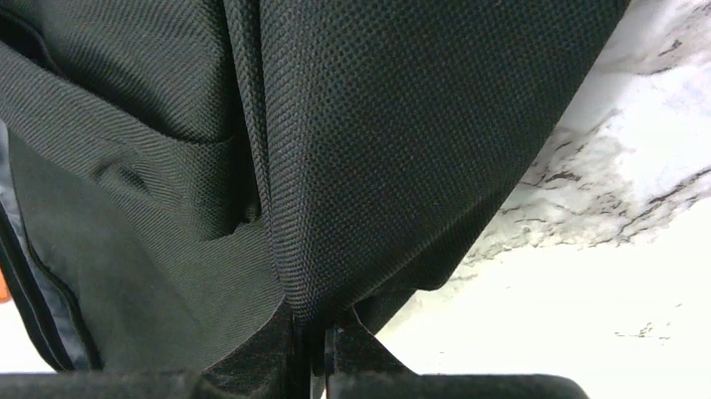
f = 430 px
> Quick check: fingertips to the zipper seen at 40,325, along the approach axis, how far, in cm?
7.4
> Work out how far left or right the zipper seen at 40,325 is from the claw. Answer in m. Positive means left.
+0.213
